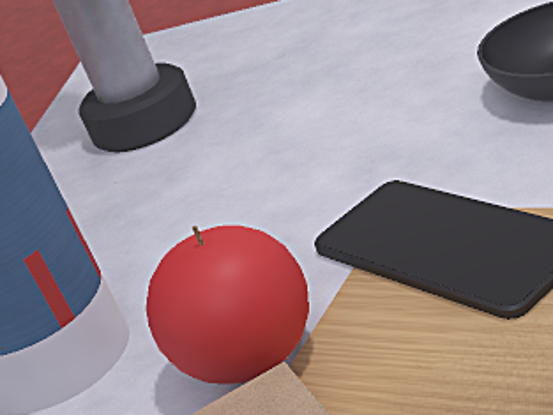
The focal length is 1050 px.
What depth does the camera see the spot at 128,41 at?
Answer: I'd estimate 80.0 cm.
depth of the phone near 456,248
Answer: Depth: 55.5 cm.
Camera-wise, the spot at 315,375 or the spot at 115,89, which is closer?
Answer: The spot at 315,375 is closest.
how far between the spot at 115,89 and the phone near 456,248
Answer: ~35.4 cm
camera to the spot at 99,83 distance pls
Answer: That's 81.4 cm.
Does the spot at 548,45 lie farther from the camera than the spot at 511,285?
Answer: Yes.
